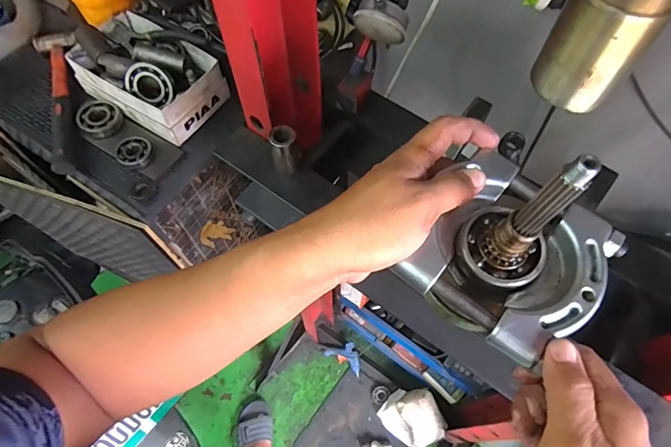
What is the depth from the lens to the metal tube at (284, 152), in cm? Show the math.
Edge pixels: (282, 125), (283, 173)
Actual size across the view ≈ 5.5 cm
Size in pixels = √((283 - 282)² + (173 - 125)²) = 48 px
Focal length ≈ 410 px
Distance = focal length · actual size / size in pixels = 410 · 5.5 / 48 = 47.0 cm
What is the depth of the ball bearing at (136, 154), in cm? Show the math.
Edge pixels: (115, 152), (152, 152)
Actual size across the view ≈ 5.7 cm
Size in pixels = 152 - 115 = 37 px
Distance = focal length · actual size / size in pixels = 410 · 5.7 / 37 = 63.2 cm
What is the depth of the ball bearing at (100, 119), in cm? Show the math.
Edge pixels: (75, 119), (124, 119)
Actual size across the view ≈ 8.0 cm
Size in pixels = 124 - 75 = 49 px
Distance = focal length · actual size / size in pixels = 410 · 8.0 / 49 = 66.9 cm
